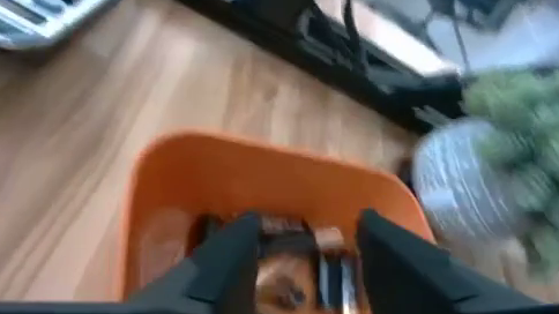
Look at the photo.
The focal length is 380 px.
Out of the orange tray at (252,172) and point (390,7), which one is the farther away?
point (390,7)

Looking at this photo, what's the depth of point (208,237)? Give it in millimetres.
196

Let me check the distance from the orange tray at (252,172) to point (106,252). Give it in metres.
0.078

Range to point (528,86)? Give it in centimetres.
22.8

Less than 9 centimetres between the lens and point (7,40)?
no

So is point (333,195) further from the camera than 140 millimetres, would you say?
yes

